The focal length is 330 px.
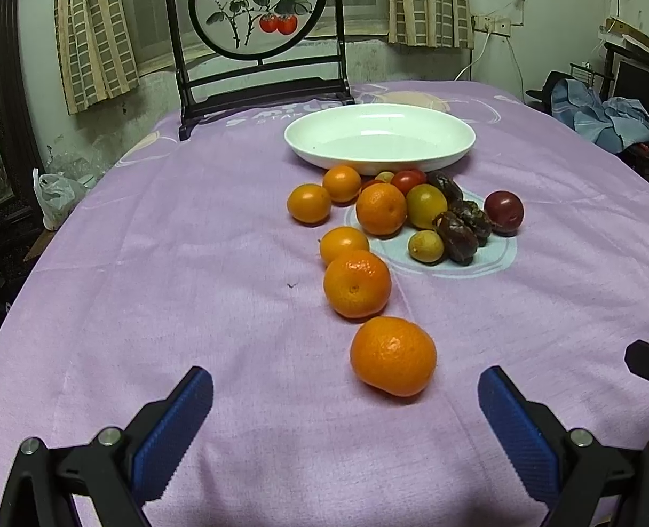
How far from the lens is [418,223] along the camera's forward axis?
0.275m

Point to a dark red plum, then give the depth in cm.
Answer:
(503,211), 25.4 cm

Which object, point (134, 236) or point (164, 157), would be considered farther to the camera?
point (164, 157)

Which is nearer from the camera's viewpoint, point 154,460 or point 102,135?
point 154,460

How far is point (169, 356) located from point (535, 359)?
23.8 cm

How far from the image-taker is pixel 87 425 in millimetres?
153

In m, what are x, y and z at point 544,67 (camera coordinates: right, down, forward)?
(1.024, -0.953, 1.088)

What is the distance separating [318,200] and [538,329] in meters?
0.209

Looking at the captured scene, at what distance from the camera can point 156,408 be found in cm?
7.9

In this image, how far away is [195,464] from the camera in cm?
13.8

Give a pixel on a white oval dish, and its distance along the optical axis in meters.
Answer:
(379, 142), 0.436 meters

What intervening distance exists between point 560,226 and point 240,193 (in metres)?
0.347

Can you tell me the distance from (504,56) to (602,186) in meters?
1.195

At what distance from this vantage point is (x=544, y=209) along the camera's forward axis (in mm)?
291

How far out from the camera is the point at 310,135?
1.494ft

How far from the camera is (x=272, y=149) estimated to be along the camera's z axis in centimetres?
45.7

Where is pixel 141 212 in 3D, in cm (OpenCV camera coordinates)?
(-22.5, -6.4, 35.5)

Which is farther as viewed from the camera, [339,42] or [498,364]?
[339,42]

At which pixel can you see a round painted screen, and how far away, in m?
[259,6], 0.496 m

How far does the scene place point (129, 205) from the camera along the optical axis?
1.220ft
